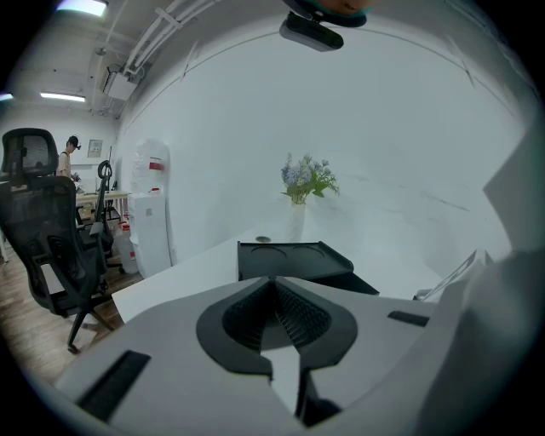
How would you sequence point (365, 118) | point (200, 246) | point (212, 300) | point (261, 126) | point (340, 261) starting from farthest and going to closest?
point (200, 246) > point (261, 126) > point (365, 118) > point (340, 261) > point (212, 300)

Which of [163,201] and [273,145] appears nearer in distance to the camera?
[273,145]

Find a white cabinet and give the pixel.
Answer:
(154,205)

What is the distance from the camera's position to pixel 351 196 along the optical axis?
47.4cm

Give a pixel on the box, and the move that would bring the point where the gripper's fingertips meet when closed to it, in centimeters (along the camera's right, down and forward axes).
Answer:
[289,257], offset (2.8, 3.6, 16.0)

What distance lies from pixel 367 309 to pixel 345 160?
553 millimetres

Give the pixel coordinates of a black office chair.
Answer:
(43, 230)

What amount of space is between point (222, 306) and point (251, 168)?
0.63 m

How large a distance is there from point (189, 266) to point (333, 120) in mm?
739

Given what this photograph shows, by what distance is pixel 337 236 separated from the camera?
514 mm

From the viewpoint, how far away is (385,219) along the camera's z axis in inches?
16.94

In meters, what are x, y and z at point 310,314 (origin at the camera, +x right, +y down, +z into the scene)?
(0.023, 0.059, 0.065)

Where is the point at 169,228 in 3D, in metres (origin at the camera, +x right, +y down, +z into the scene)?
(-0.947, 0.114, 1.000)

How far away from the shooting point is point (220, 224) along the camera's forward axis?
743 millimetres

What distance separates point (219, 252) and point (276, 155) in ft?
1.56

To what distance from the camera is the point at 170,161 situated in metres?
0.88

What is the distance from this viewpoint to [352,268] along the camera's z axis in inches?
9.24

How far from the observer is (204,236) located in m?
0.81

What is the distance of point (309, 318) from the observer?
0.214ft
